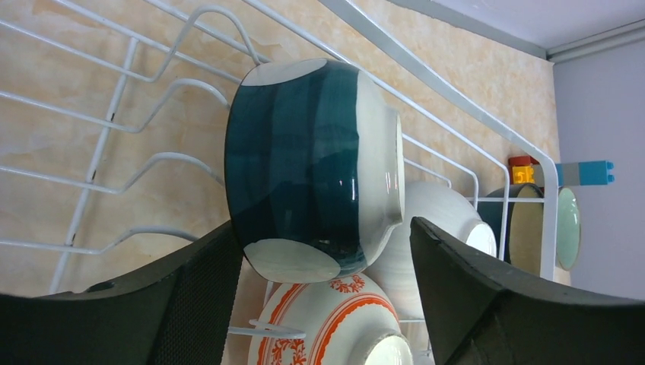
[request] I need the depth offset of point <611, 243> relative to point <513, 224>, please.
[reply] 29.8 cm.
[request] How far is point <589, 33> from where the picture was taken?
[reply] 60.2 cm.
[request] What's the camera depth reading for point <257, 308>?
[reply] 23.1 cm.
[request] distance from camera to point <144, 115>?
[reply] 19.2 cm.
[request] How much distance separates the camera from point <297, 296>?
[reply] 19.9 cm.
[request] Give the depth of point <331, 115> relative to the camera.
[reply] 12.3 cm.
